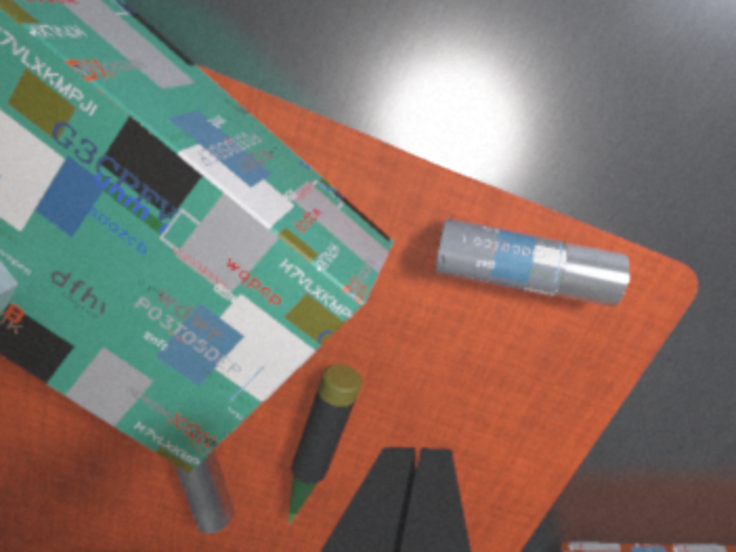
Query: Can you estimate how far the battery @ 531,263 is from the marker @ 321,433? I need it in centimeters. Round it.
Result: 12
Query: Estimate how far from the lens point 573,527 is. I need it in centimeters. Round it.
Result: 25
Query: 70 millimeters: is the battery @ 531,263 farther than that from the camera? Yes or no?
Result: yes
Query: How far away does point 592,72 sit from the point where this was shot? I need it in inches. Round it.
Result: 6
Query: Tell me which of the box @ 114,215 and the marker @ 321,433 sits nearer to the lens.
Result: box
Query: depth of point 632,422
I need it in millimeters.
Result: 218
